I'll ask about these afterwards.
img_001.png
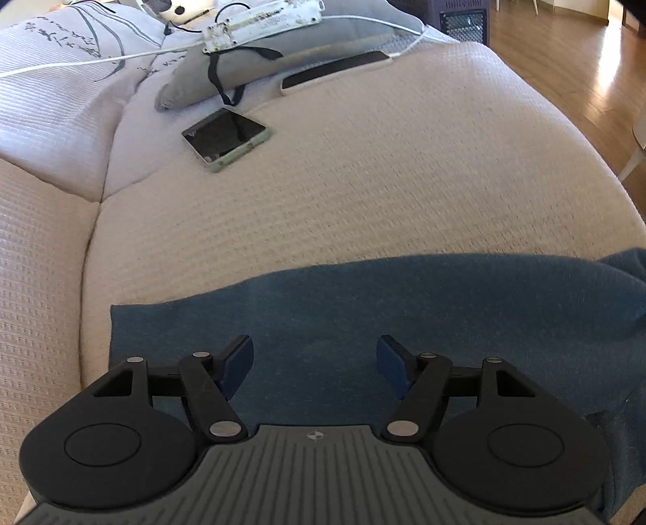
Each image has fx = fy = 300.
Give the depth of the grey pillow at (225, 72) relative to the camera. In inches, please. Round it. Roughly 13 inches.
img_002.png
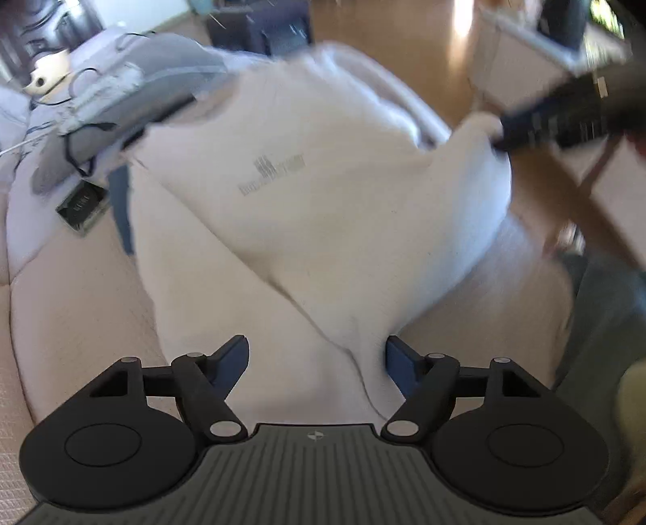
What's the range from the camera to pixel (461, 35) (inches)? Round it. The camera is 50 inches from pixel (461, 35).
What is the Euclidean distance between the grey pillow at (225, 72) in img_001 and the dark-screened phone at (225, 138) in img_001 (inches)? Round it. My estimate is 5 inches.
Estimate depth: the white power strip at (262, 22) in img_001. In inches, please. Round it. I'd say 12 inches.
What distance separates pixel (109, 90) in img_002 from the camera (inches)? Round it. The depth is 13 inches.
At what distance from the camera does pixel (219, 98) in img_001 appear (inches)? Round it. 14 inches.
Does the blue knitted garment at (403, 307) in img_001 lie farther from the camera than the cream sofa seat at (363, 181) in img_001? no
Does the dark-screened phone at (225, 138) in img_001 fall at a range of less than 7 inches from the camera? no
